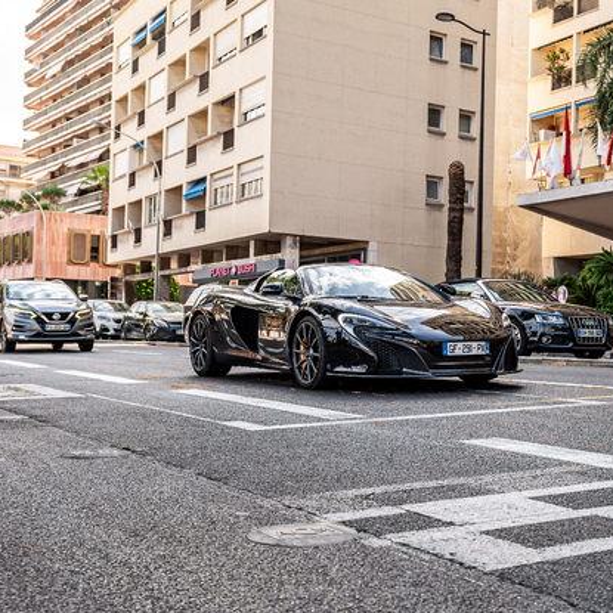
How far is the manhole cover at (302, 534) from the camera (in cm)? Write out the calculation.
Endpoints: (247, 536), (357, 533)
True size ~ 39.3 cm
Size in the image = sqrt((357 - 247)**2 + (536 - 533)**2) = 110 px
Focal length ~ 960 px
Depth = focal length * true size / size in the image = 960 * 39.3 / 110 = 343.0 cm
